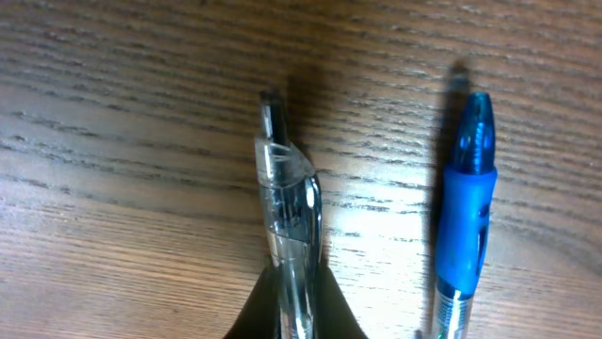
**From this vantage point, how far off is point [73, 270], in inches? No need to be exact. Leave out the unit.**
4

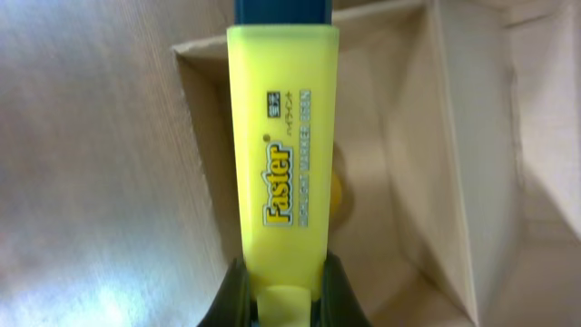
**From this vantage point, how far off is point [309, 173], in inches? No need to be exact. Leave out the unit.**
3

